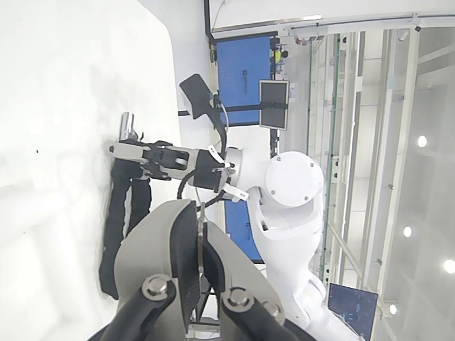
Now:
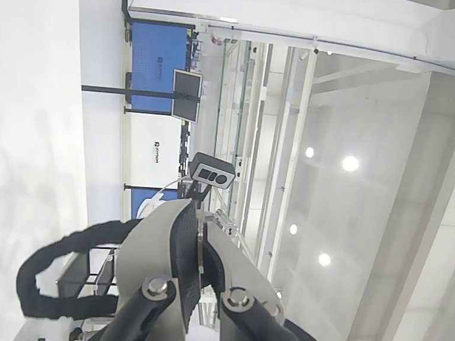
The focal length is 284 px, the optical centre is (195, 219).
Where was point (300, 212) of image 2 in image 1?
[415, 212]
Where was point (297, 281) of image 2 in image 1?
[418, 293]
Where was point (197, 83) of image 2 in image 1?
[284, 89]
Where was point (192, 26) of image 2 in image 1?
[275, 33]
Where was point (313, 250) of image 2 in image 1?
[434, 255]
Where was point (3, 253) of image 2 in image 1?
hidden
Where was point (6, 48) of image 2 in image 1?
[123, 107]
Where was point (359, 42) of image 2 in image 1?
out of view
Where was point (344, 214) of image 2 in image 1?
out of view
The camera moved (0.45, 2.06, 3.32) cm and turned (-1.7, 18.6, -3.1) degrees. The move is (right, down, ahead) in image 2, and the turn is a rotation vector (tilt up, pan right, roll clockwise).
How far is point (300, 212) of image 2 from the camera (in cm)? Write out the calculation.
Match in image 1: (415, 212)
Lens distortion: too large to triangulate
Depth by eye ≈ 495.5 cm
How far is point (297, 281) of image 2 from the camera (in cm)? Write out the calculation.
Match in image 1: (418, 293)
Lens distortion: too large to triangulate
Depth by eye ≈ 498.6 cm
